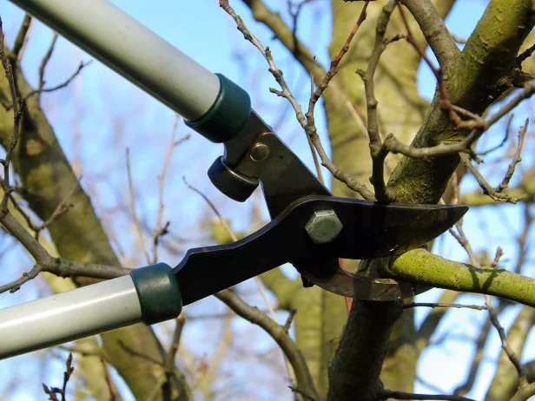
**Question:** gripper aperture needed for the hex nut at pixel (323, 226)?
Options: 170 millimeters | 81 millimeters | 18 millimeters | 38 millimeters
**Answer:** 18 millimeters

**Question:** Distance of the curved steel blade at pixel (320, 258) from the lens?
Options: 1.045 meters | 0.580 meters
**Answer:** 0.580 meters

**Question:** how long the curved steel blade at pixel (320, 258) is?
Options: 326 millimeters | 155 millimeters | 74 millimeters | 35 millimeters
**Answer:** 155 millimeters

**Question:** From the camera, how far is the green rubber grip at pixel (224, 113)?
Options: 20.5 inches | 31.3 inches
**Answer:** 20.5 inches

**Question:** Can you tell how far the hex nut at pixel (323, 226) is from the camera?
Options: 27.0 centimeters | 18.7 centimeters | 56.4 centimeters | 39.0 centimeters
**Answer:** 56.4 centimeters

